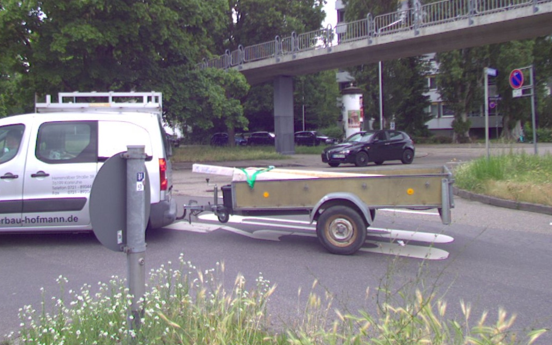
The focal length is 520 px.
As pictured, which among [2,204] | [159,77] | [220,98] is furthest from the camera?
[220,98]

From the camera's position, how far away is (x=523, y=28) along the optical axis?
21311mm

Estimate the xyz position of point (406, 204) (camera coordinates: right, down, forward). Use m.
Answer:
(1.43, 0.33, 6.23)

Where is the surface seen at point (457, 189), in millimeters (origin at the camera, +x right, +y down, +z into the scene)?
(1921, 159, 6069)

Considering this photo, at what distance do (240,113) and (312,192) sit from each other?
20.1 meters

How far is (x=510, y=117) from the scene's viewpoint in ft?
159

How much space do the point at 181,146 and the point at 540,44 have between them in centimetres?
4489

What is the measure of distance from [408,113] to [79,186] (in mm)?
50073

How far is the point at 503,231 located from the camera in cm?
800

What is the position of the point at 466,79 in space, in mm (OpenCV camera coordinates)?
(14612, -7213, 43301)

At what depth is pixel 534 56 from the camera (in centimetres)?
4517

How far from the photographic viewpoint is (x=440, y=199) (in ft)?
20.1

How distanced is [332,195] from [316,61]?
2179cm

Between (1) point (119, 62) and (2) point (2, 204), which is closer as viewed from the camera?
(2) point (2, 204)

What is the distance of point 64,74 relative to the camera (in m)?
20.5

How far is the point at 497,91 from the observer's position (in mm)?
53875

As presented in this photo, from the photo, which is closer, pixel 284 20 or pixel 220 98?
pixel 220 98

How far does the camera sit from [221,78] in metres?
26.3

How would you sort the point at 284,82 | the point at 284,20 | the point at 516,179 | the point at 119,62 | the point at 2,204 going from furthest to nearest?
the point at 284,20, the point at 284,82, the point at 119,62, the point at 516,179, the point at 2,204

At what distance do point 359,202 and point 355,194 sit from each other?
0.39ft

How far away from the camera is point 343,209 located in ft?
20.3

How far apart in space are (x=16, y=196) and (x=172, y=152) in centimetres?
204

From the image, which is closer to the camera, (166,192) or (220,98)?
(166,192)
